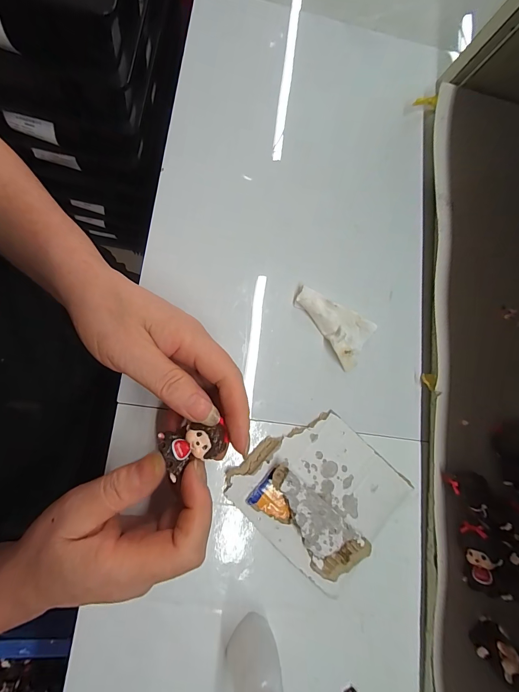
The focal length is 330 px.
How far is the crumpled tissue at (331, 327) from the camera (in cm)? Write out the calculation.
Endpoints: (293, 300), (366, 342)
Physical span ≈ 7.1 cm
Span in pixels = √((366 − 293)² + (342 − 300)²) = 84 px
Distance = focal length × physical span ÷ span in pixels = 330 × 7.1 ÷ 84 = 27.9 cm
